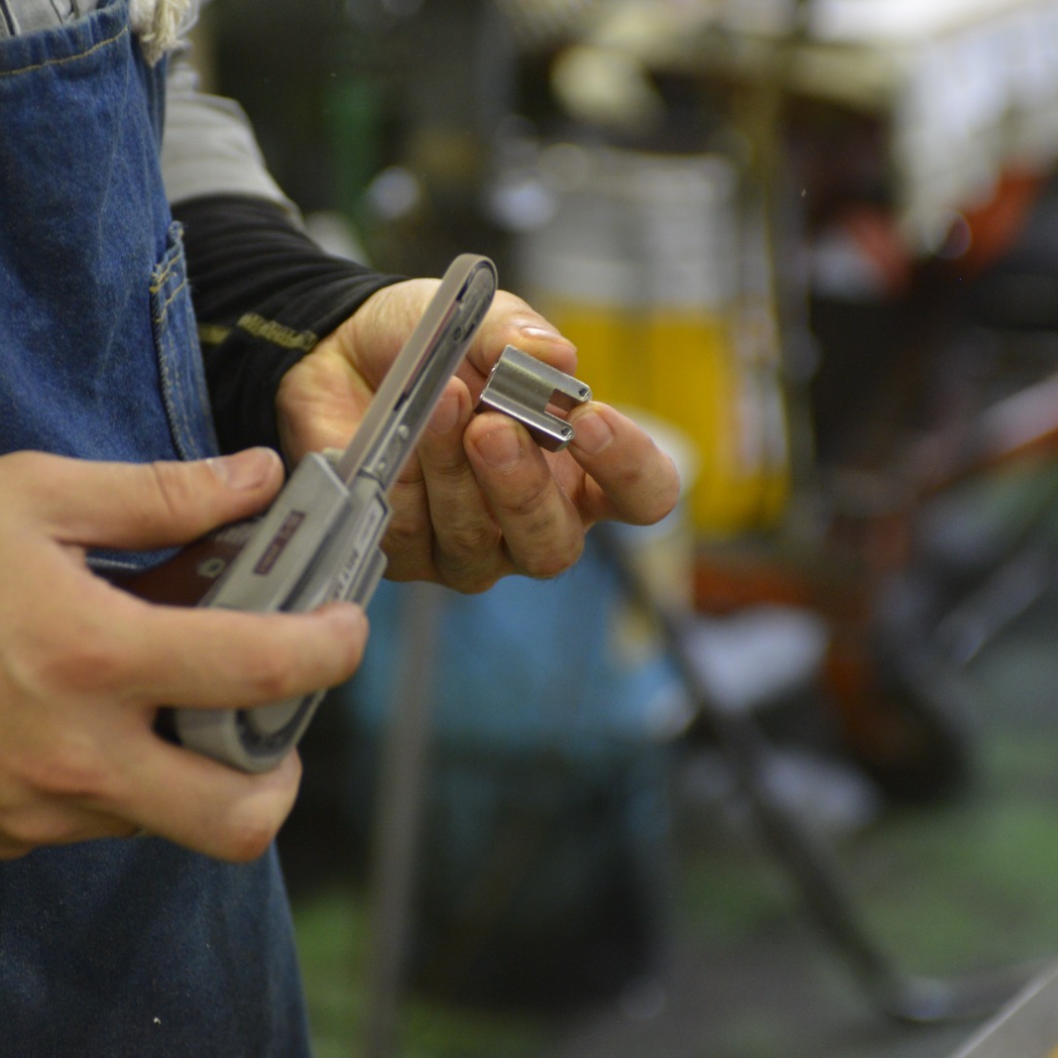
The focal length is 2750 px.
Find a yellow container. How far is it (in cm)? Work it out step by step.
Location: (668, 315)
Endpoints: (581, 149), (771, 522)
Size in pixels = √((771 - 581)² + (522 - 149)²) = 419 px
Real size ≈ 34.8 cm
Distance from the camera = focal length × real size / size in pixels = 2750 × 34.8 / 419 = 228.4 cm
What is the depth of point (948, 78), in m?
2.408
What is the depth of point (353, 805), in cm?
221.7
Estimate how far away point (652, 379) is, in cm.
229.0
